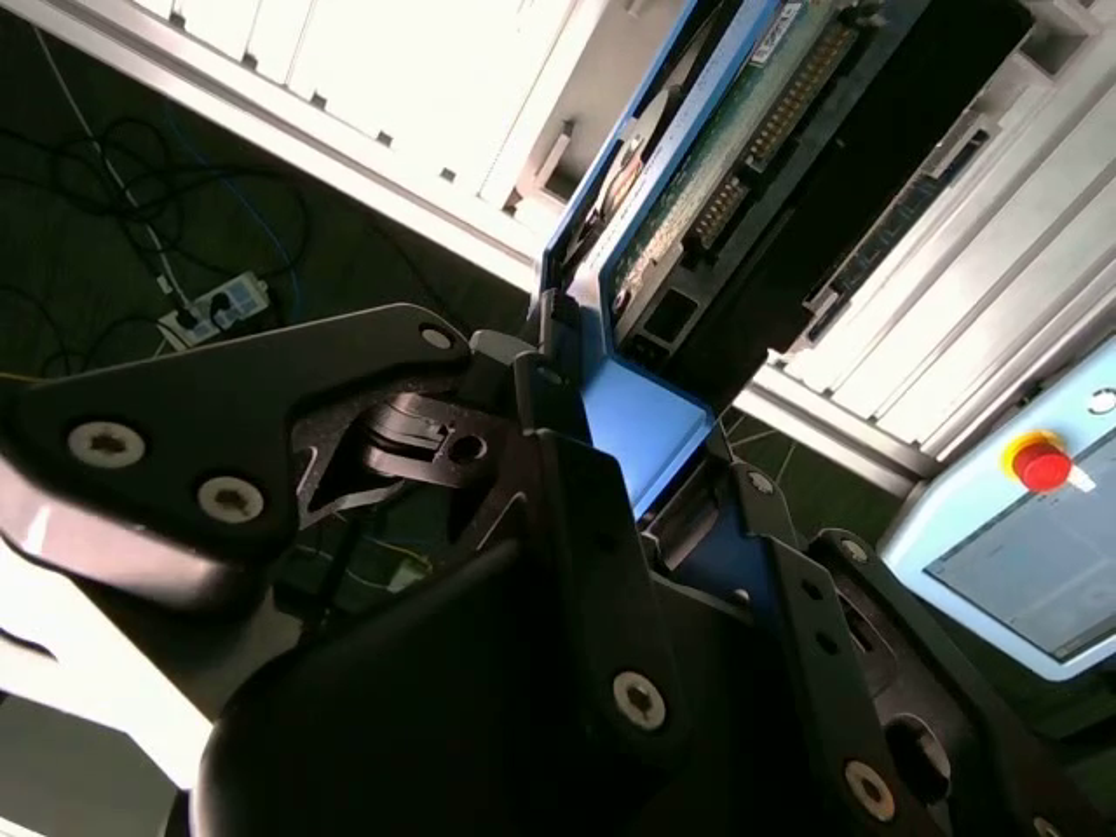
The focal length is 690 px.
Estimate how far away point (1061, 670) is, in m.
0.525
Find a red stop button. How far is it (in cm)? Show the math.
Location: (1040, 462)
Endpoints: (1023, 448), (1060, 485)
Span in pixels = sqrt((1060 - 1023)**2 + (485 - 448)**2) = 52 px
Physical span ~ 3.0 cm
Distance = focal length * physical span / span in pixels = 690 * 3.0 / 52 = 39.8 cm
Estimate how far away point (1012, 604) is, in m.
0.494
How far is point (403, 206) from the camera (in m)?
0.399
